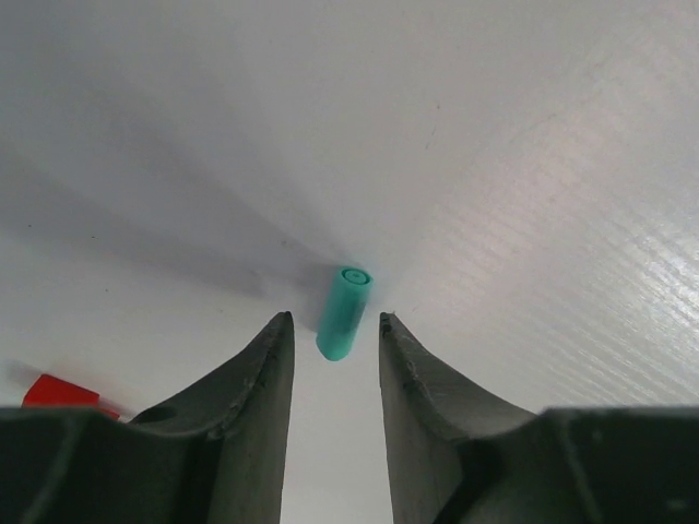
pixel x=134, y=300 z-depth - 16 cm
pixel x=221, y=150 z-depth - 13 cm
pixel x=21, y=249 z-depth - 15 cm
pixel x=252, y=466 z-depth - 7 cm
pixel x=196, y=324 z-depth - 16 cm
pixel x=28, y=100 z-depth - 13 cm
